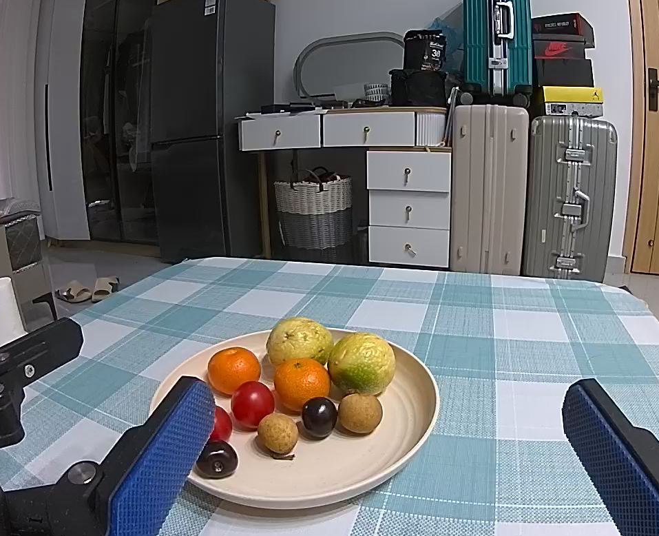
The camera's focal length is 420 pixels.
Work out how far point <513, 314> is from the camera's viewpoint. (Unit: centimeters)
43.2 centimeters
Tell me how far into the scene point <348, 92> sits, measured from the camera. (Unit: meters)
1.977 meters
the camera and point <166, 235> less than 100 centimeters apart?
no
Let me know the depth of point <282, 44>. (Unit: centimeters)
216.5 centimeters
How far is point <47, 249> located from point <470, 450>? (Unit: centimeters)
341.7 centimeters
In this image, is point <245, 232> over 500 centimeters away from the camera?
no
